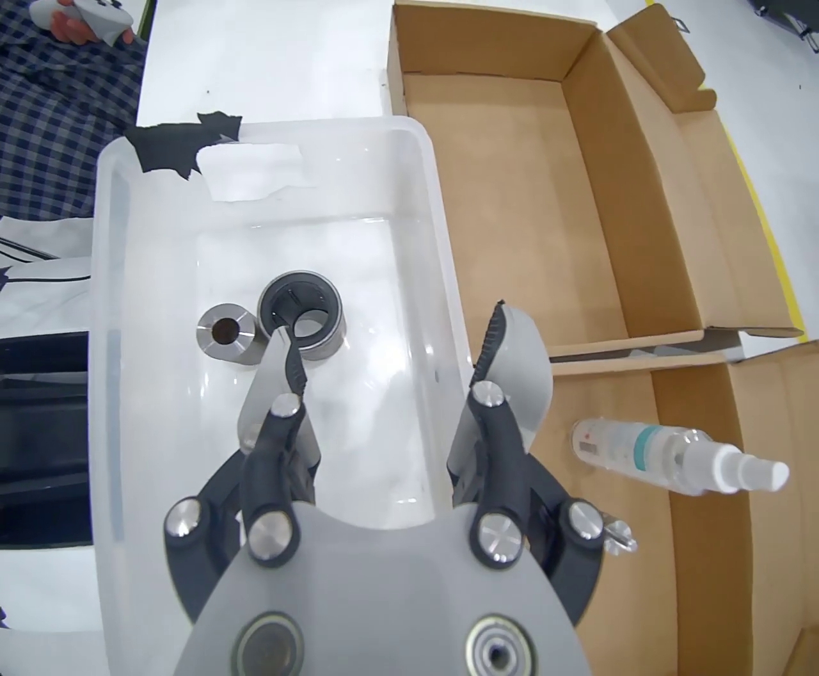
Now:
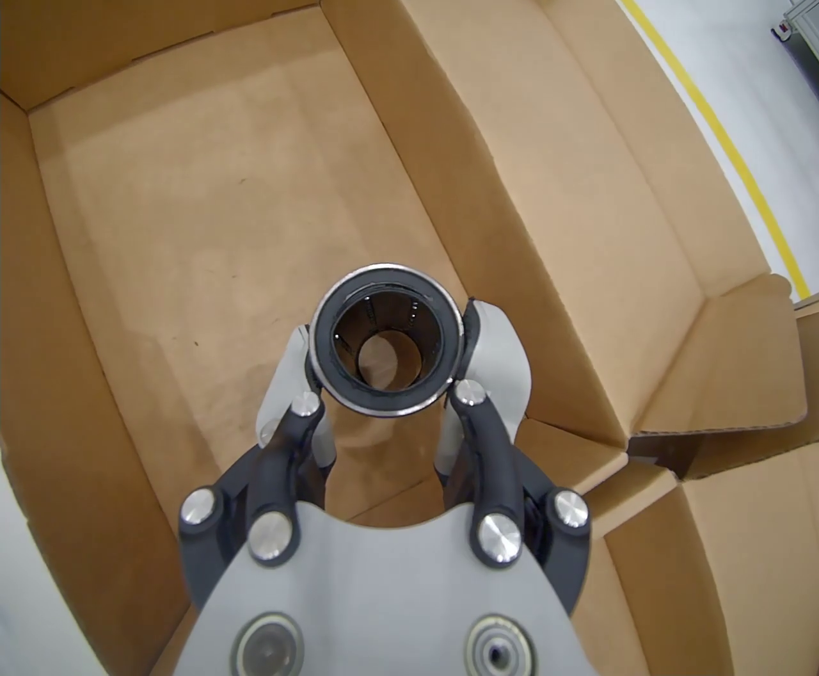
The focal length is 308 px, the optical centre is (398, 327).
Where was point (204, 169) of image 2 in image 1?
[485, 143]
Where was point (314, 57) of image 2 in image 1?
[552, 109]
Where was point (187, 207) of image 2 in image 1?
[473, 158]
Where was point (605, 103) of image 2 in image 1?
[704, 190]
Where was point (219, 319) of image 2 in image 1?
[476, 218]
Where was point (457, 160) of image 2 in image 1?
[636, 178]
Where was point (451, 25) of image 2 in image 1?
[646, 118]
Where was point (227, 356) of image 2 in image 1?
[475, 239]
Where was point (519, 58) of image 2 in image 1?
[669, 145]
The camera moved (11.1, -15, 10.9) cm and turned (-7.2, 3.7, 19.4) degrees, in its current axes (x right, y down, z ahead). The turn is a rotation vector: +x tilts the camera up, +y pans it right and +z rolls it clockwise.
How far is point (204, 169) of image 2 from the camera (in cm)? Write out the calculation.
Match in image 1: (485, 143)
Lens distortion: small
With the camera's turn undone = (485, 143) rotated by (7.2, -3.7, -19.4) degrees = (393, 71)
Parallax in x = 393 - 204 = 189 px
Pixels from centre = 393 - 398 = -5 px
Depth = (focal length · move right - pixels from centre · move ahead) / parallax = (308 · 11.1 - (-5) · 10.9) / 189 = (3418.8 - (-54.5)) / 189 = 3473.3 / 189 = 18.4 cm
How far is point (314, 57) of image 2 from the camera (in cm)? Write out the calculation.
Match in image 1: (552, 109)
Lens distortion: too large to triangulate
Estimated depth ≈ 19.0 cm
